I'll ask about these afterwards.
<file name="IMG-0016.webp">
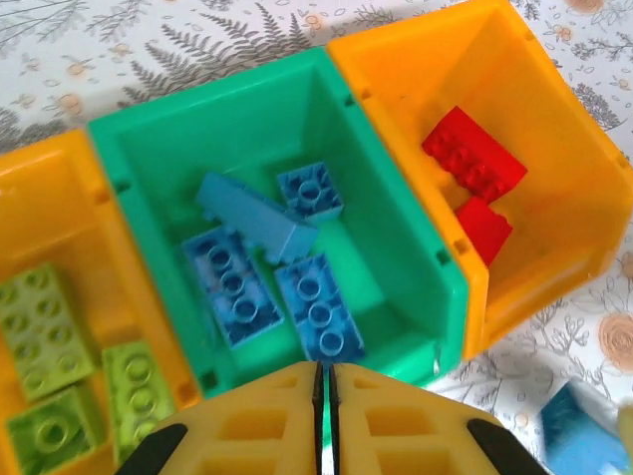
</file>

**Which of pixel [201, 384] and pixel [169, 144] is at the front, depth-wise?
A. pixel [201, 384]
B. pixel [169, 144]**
A.

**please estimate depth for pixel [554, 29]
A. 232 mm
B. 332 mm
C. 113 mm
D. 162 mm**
B.

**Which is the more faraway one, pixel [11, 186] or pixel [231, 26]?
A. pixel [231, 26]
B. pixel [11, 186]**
A.

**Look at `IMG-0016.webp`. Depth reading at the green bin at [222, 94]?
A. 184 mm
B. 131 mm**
A.

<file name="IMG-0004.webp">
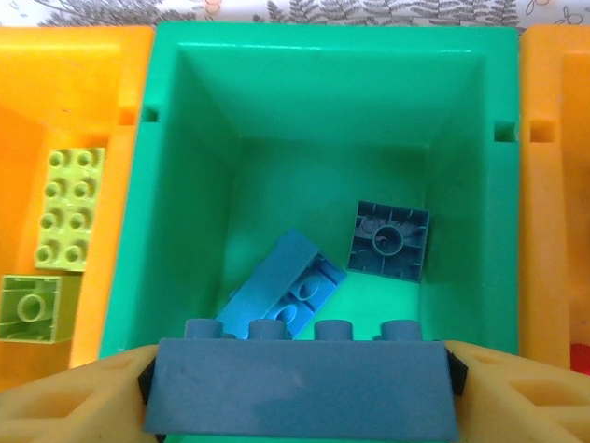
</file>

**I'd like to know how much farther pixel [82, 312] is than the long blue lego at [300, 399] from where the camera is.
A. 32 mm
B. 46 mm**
B.

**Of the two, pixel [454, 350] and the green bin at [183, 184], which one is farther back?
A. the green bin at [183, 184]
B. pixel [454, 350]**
A.

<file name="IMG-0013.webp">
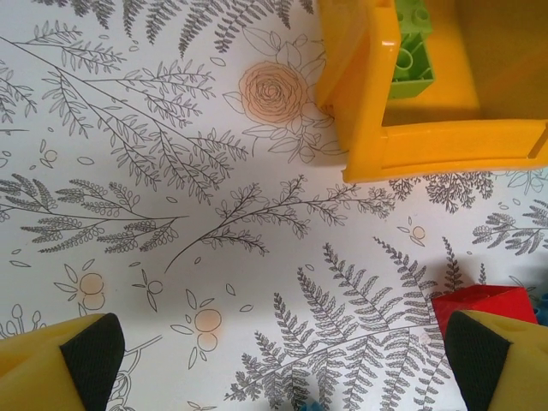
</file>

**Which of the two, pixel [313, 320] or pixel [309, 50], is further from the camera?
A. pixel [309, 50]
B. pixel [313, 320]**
A.

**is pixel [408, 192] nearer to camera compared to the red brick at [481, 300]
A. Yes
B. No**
B.

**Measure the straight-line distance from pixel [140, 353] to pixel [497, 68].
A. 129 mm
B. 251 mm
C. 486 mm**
B.

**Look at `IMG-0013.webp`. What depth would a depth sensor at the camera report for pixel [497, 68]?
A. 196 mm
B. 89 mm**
A.

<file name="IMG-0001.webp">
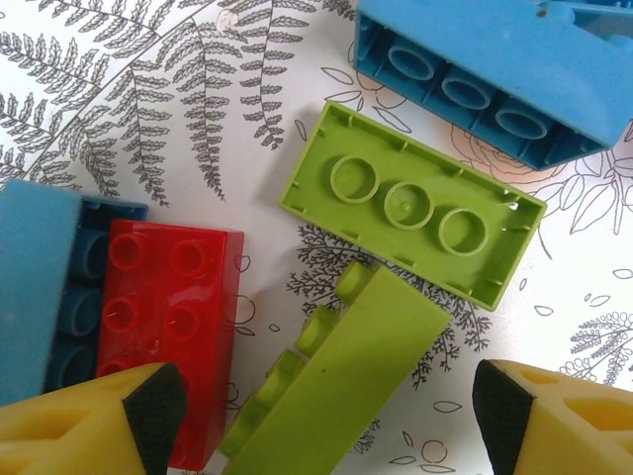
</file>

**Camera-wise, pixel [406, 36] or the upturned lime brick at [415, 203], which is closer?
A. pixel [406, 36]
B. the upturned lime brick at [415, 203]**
A.

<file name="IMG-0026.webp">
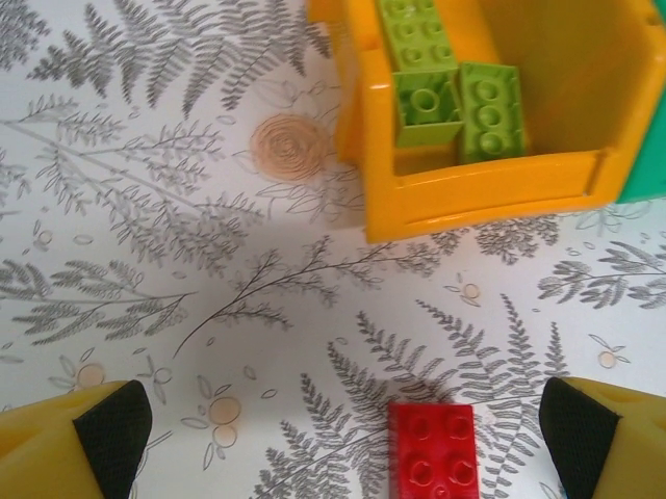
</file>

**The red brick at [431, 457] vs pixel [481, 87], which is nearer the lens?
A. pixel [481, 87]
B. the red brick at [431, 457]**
B.

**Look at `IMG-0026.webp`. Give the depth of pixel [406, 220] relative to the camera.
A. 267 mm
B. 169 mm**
B.

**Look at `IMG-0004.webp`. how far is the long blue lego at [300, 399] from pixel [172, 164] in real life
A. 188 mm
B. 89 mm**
B.

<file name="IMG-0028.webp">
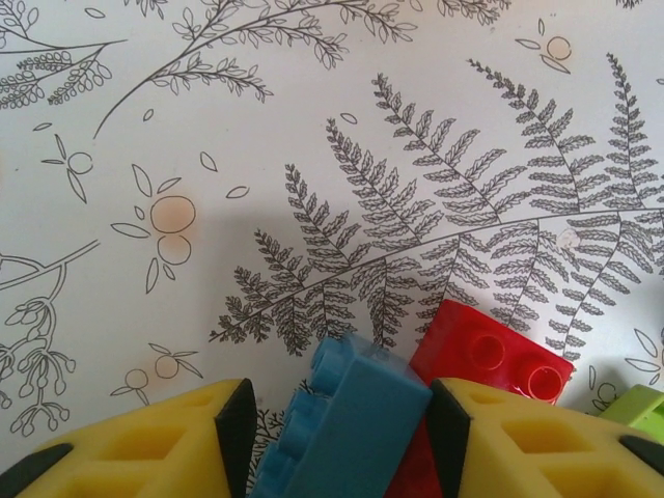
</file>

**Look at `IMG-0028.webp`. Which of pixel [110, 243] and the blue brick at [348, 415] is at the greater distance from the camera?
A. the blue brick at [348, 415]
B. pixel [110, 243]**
B.

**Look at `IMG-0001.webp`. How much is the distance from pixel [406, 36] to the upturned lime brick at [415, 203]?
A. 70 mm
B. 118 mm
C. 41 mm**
C.

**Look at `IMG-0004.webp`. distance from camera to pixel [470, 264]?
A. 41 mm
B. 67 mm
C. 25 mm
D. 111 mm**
D.

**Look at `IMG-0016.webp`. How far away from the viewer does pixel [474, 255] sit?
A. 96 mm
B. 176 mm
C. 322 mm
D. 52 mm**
B.

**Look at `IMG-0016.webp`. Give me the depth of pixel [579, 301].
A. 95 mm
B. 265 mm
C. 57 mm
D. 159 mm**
B.

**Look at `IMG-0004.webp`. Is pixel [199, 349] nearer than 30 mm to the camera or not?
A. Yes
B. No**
B.

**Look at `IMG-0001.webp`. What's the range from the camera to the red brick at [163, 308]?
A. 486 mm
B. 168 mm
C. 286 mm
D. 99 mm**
D.

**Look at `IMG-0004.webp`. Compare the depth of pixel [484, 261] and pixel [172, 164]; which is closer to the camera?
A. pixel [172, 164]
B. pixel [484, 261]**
B.

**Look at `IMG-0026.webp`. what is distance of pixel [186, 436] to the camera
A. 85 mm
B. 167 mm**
B.

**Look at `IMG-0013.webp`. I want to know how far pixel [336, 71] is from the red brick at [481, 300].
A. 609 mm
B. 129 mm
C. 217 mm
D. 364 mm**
B.

